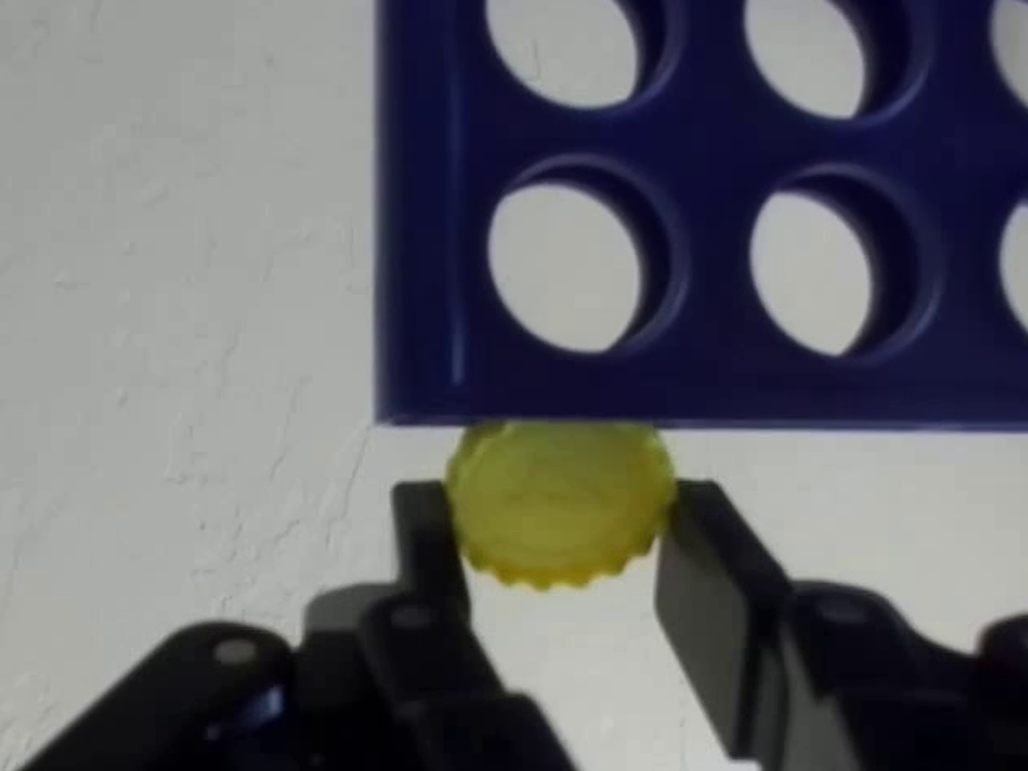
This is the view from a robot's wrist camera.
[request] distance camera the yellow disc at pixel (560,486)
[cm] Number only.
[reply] 15.9
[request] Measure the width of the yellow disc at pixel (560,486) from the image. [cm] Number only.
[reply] 3.0
